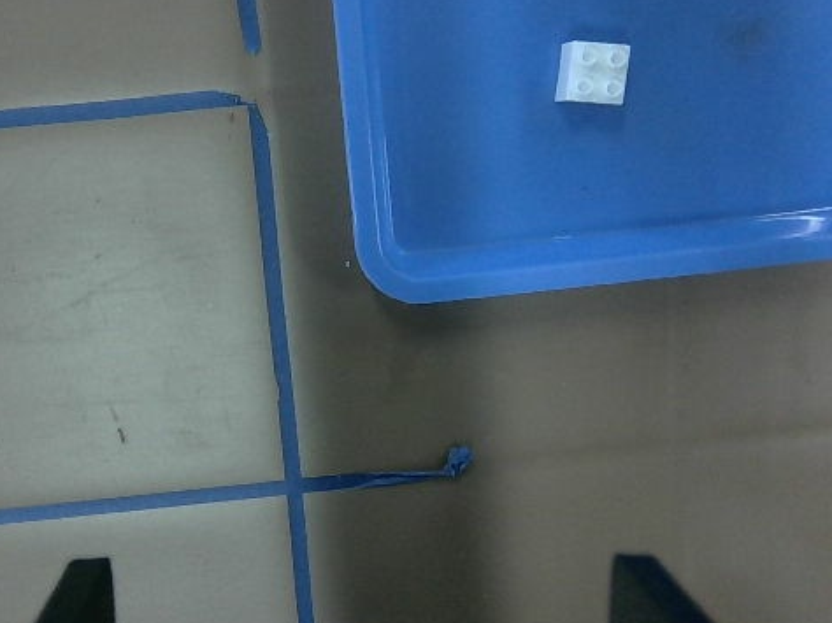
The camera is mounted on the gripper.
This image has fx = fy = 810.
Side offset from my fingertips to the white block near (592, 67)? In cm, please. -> It comes to 14.7 cm right.
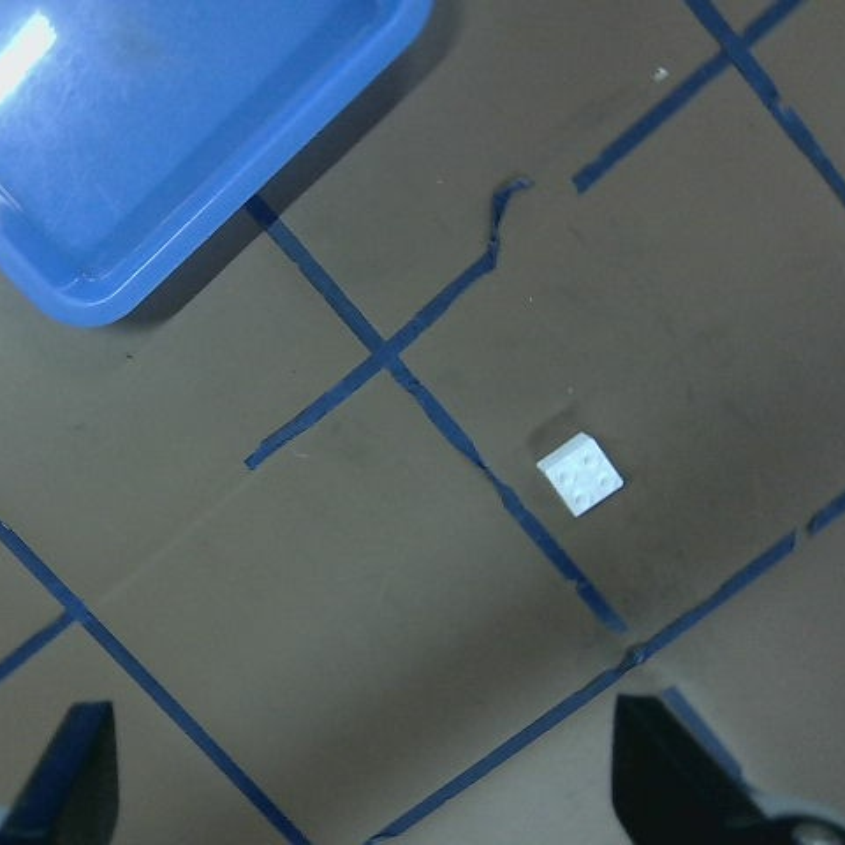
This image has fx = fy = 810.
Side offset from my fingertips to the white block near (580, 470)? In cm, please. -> It comes to 14.1 cm right.
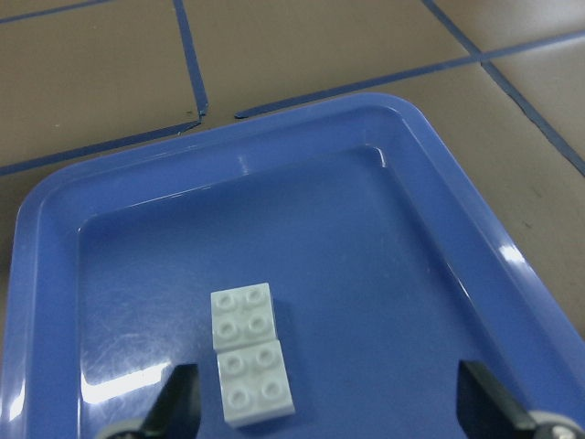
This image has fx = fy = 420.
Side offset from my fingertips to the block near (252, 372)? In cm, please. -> It comes to 3.2 cm left.
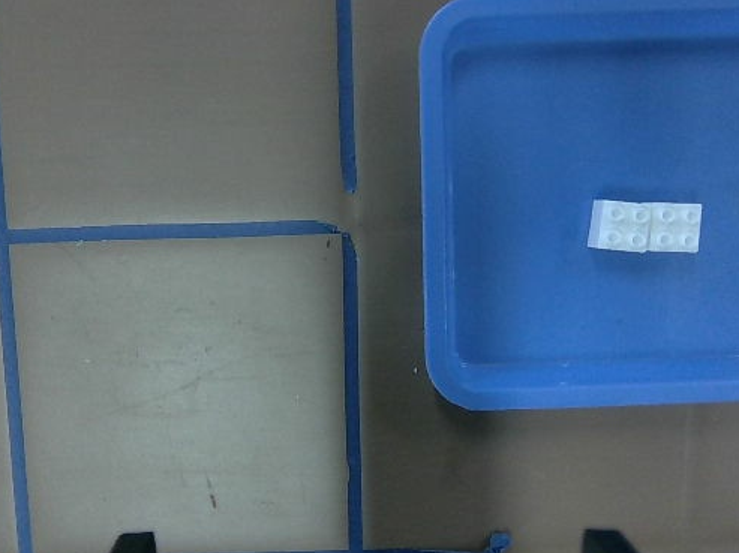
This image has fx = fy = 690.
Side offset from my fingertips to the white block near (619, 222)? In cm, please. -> It comes to 18.7 cm right.
